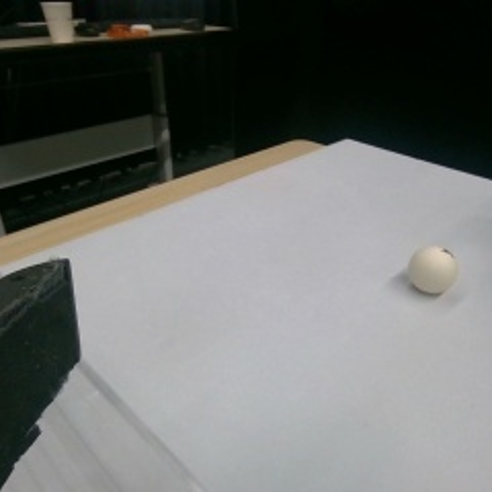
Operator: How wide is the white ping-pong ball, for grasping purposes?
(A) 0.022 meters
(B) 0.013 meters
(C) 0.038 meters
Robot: C
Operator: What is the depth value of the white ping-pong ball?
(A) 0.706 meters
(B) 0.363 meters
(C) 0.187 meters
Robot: B
